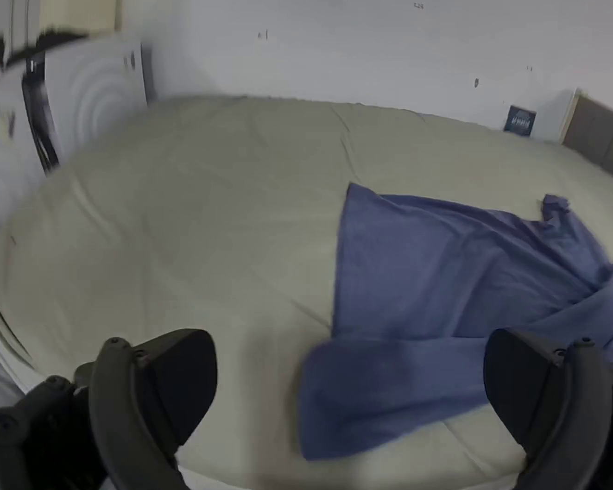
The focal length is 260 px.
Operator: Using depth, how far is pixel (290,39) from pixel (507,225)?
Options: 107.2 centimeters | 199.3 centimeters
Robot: 107.2 centimeters
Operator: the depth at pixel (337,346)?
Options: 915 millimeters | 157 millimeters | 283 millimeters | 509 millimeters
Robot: 283 millimeters
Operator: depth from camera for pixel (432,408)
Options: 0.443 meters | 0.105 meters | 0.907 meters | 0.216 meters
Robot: 0.216 meters
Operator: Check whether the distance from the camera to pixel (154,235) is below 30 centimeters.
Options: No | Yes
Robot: No
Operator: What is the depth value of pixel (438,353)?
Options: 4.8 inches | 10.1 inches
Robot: 10.1 inches
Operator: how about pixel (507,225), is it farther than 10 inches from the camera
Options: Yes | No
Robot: Yes
